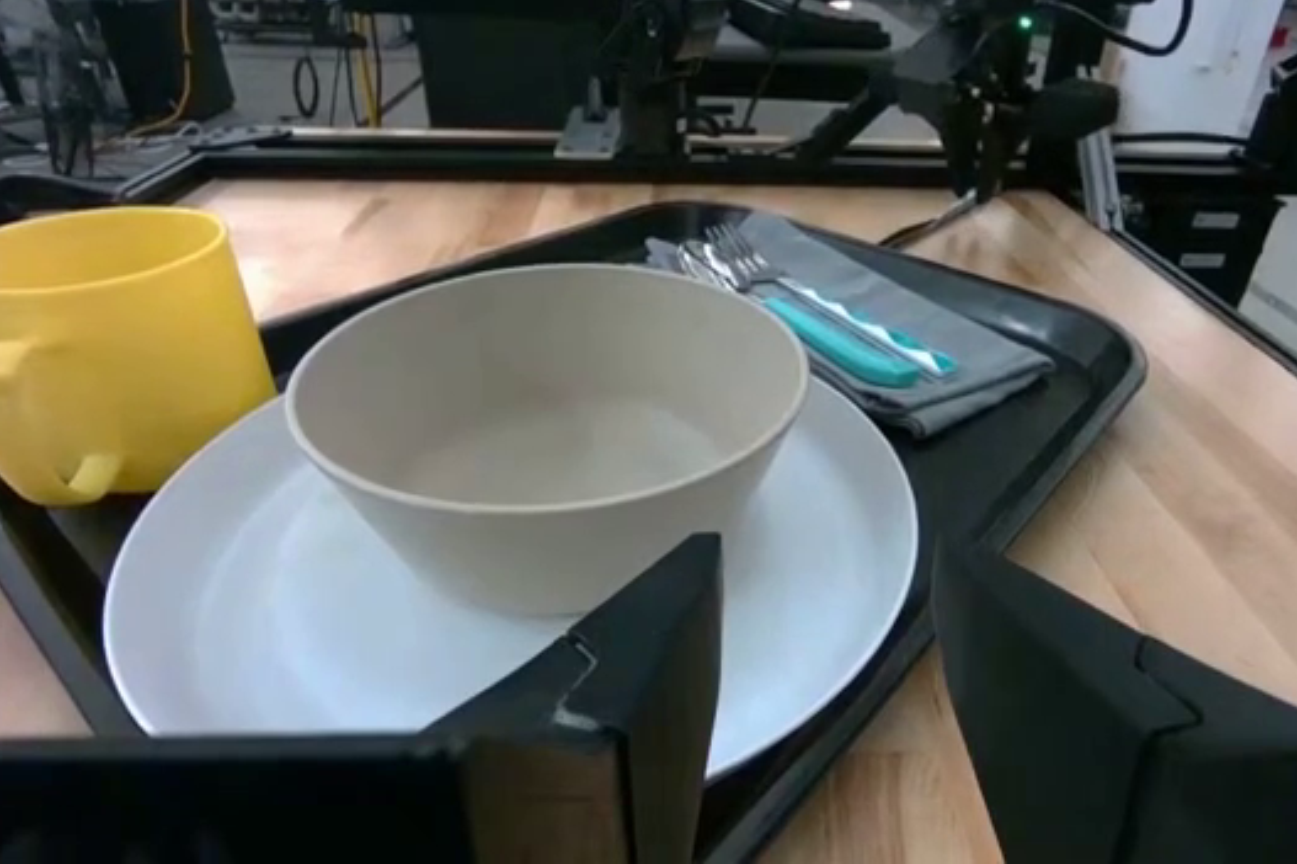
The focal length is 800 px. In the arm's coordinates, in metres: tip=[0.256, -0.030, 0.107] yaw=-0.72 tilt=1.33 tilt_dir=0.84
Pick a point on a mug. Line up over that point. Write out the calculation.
Mug: pixel (99, 336)
Going straight down, the gripper lands: below the picture
Error right in the picture ≈ -0.228 m
Error up in the picture ≈ 0.155 m
Picture right, in the arm's axes = (cos(yaw), sin(yaw)) = (cos(-0.72), sin(-0.72)) = (0.752, -0.659)
Picture up, in the arm's axes = (-sin(yaw), cos(yaw)) = (0.659, 0.752)
Move = error right × picture right + error up × picture up = -0.228 × (0.752, -0.659) + 0.155 × (0.659, 0.752) = (-0.069, 0.267) m
New position = tip + move = (0.256, -0.030) + (-0.069, 0.267) = (0.187, 0.237) m
Length of the move = √((-0.069)² + 0.267²) = 0.276 m
Lined up already (within 0.02 m)? 0.276 ≥ 0.02, so no
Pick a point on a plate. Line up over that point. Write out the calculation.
Plate: pixel (235, 643)
Going straight down, the gripper lands: below the picture
Error right in the picture ≈ -0.161 m
Error up in the picture ≈ 0.081 m
Picture right, in the arm's axes = (cos(yaw), sin(yaw)) = (cos(-0.72), sin(-0.72)) = (0.752, -0.659)
Picture up, in the arm's axes = (-sin(yaw), cos(yaw)) = (0.659, 0.752)
Move = error right × picture right + error up × picture up = -0.161 × (0.752, -0.659) + 0.081 × (0.659, 0.752) = (-0.068, 0.167) m
New position = tip + move = (0.256, -0.030) + (-0.068, 0.167) = (0.188, 0.137) m
Length of the move = √((-0.068)² + 0.167²) = 0.180 m
Lined up already (within 0.02 m)? 0.180 ≥ 0.02, so no
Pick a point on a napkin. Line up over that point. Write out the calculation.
Napkin: pixel (988, 365)
Going straight down, the gripper lands: below the picture
Error right in the picture ≈ 0.115 m
Error up in the picture ≈ 0.280 m
Picture right, in the arm's axes = (cos(yaw), sin(yaw)) = (cos(-0.72), sin(-0.72)) = (0.752, -0.659)
Picture up, in the arm's axes = (-sin(yaw), cos(yaw)) = (0.659, 0.752)
Move = error right × picture right + error up × picture up = 0.115 × (0.752, -0.659) + 0.280 × (0.659, 0.752) = (0.271, 0.135) m
New position = tip + move = (0.256, -0.030) + (0.271, 0.135) = (0.527, 0.105) m
Length of the move = √(0.271² + 0.135²) = 0.303 m
Lined up already (within 0.02 m)? 0.303 ≥ 0.02, so no
